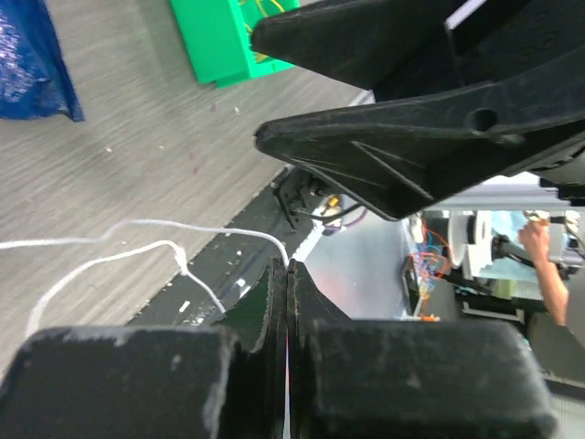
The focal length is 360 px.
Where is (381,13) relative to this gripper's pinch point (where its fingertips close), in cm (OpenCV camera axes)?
(4.2, -10.9, 0.6)

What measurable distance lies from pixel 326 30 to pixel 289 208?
32.5 cm

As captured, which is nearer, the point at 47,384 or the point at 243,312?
the point at 47,384

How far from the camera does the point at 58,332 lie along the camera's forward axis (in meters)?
0.034

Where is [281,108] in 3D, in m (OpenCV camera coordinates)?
(-0.016, -0.149, 0.471)

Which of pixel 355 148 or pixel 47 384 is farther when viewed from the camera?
pixel 355 148

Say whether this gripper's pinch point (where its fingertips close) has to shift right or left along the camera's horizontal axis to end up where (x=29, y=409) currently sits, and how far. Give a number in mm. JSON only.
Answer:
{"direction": "left", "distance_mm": 19}

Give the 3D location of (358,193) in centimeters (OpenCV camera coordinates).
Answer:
(3.0, -1.3, 16.4)

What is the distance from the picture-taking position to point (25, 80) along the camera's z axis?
0.719 ft

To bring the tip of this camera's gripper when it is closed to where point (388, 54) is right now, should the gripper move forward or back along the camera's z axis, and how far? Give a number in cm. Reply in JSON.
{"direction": "forward", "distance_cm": 2.9}

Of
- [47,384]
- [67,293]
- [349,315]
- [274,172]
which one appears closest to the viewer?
[47,384]

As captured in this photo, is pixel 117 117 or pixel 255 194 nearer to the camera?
pixel 117 117

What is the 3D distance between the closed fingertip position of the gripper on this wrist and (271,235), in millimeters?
305

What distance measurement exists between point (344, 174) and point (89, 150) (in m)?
0.220

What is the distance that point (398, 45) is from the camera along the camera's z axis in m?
0.173

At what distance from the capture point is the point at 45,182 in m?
0.254

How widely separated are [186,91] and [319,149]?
25.8 centimetres

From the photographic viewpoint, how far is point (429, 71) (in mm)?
171

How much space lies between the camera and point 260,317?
0.084 m

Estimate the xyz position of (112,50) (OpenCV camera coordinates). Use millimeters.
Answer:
(-148, -140, 290)

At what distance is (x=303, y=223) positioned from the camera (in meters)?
0.512

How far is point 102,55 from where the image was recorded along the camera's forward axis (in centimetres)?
28.4

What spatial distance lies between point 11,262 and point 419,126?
10.51 inches

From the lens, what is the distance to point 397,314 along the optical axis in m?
0.836

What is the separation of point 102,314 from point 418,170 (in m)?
0.266

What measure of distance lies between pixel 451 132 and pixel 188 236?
0.286m

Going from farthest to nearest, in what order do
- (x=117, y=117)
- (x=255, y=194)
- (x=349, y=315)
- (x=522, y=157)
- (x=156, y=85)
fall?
(x=349, y=315)
(x=255, y=194)
(x=156, y=85)
(x=117, y=117)
(x=522, y=157)
